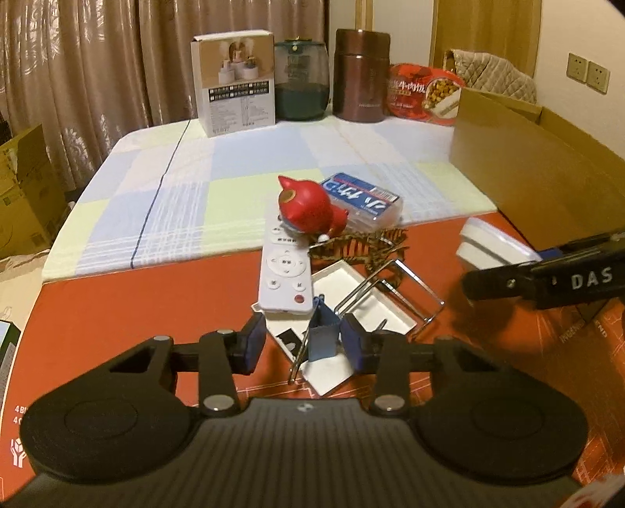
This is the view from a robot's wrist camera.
**Question:** Of the two, the spot at pixel 166,343 and the spot at pixel 481,206, which is closest to the camera?
(A) the spot at pixel 166,343
(B) the spot at pixel 481,206
**Answer:** (A)

**Question:** At what distance from the camera does the spot at pixel 333,338 appear?
(A) 28.9 cm
(B) 17.2 cm
(C) 48.4 cm
**Answer:** (B)

**Question:** The spot at pixel 315,267 or the spot at pixel 375,60, which one's closer?
(A) the spot at pixel 315,267
(B) the spot at pixel 375,60
**Answer:** (A)

**Question:** How far off is the spot at pixel 473,130 from whoever took this picture?
(A) 74.0 cm
(B) 34.2 cm
(C) 160.5 cm
(D) 15.8 cm
**Answer:** (B)

**Question:** the depth at the spot at pixel 329,299?
(A) 11.1 cm
(B) 22.3 cm
**Answer:** (B)

